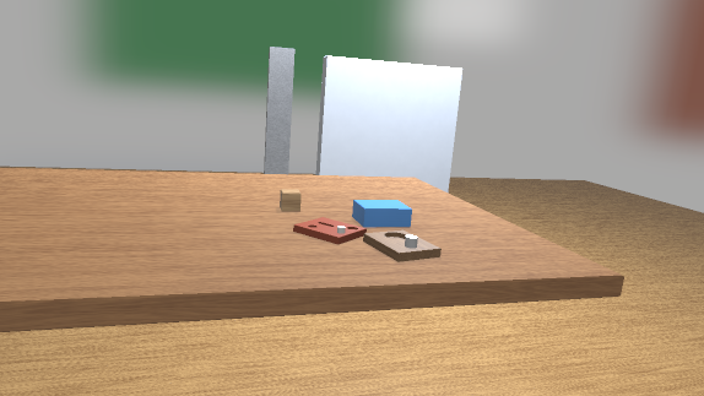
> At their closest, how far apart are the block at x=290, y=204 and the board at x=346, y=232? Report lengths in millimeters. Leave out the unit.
74
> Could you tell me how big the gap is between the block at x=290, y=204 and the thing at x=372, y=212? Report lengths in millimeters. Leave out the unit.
88
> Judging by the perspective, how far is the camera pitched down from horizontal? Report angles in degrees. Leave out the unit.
12
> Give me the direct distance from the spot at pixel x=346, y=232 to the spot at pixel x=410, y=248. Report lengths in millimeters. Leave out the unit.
102
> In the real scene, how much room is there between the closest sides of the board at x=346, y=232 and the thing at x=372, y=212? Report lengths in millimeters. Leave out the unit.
31
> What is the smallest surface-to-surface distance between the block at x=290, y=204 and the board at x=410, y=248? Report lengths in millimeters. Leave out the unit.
174
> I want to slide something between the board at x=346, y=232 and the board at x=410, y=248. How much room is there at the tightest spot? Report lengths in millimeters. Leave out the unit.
14
